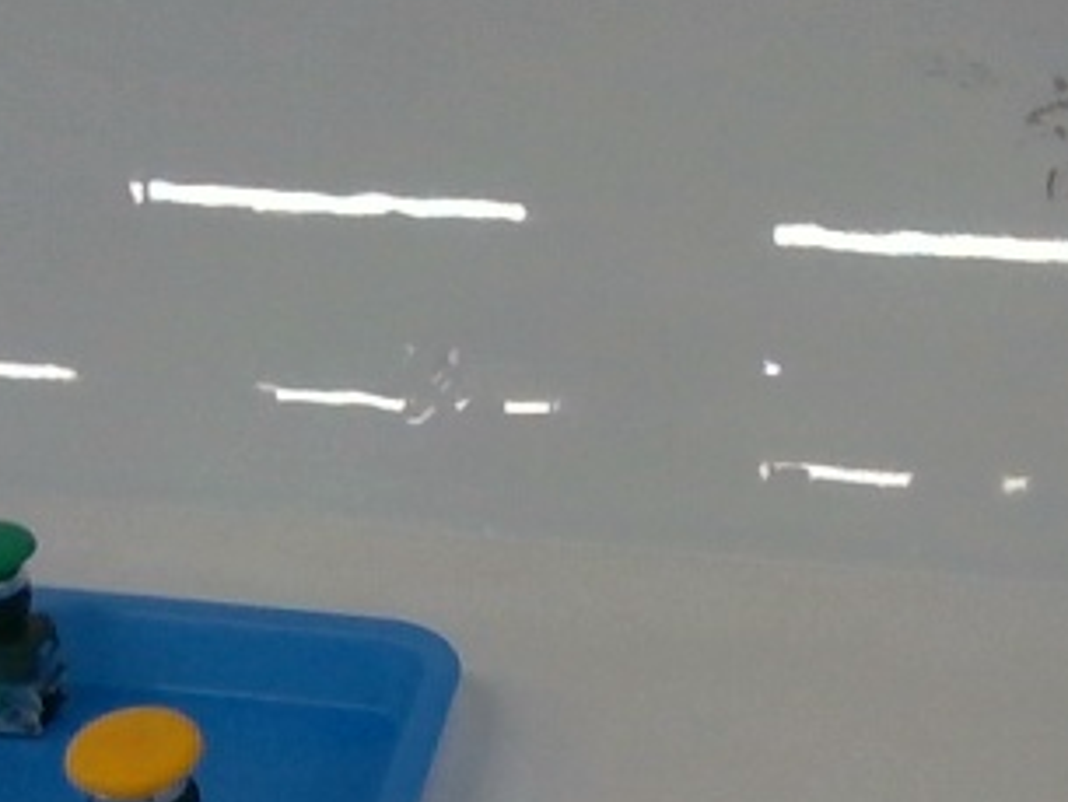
the yellow button, width
Answer in centimeters.
Answer: 3.8
What's the distance from my viewpoint to the yellow button? Answer in centimeters.
Answer: 40.7
